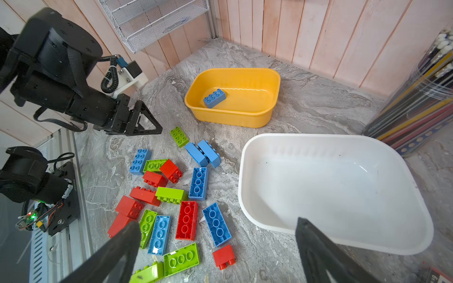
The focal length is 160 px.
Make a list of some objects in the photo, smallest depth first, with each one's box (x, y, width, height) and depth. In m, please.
1. red toy brick: [213, 244, 23, 26]; 0.253 m
2. green toy brick: [163, 243, 37, 34]; 0.283 m
3. blue toy brick: [202, 202, 29, 45]; 0.286 m
4. red toy brick: [176, 201, 22, 40]; 0.305 m
5. blue toy brick: [148, 216, 23, 39]; 0.315 m
6. green toy brick: [155, 187, 33, 17]; 0.331 m
7. red toy brick: [115, 196, 28, 23]; 0.337 m
8. blue toy brick: [189, 167, 20, 33]; 0.339 m
9. red toy brick: [129, 186, 32, 20]; 0.342 m
10. blue toy brick: [197, 140, 24, 28]; 0.356 m
11. red toy brick: [143, 171, 25, 16]; 0.360 m
12. red toy brick: [160, 159, 23, 24]; 0.360 m
13. blue toy brick: [185, 142, 23, 25]; 0.381 m
14. blue toy brick: [129, 149, 22, 26]; 0.400 m
15. green toy brick: [170, 127, 19, 21]; 0.447 m
16. blue toy brick: [204, 89, 22, 19]; 0.476 m
17. yellow plastic bin: [185, 68, 96, 60]; 0.477 m
18. white wire basket: [99, 0, 110, 53]; 0.560 m

